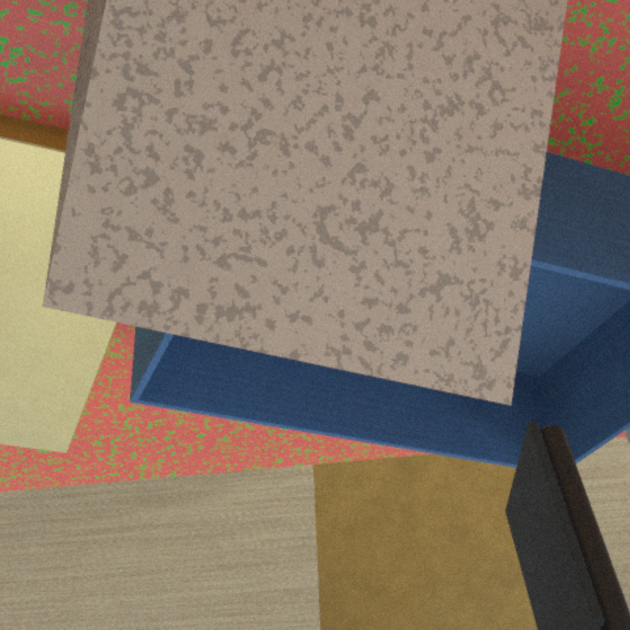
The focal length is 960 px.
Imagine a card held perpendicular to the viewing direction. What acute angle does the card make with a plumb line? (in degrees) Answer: 34
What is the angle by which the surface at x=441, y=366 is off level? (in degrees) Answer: 61
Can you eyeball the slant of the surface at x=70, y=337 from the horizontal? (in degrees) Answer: 0
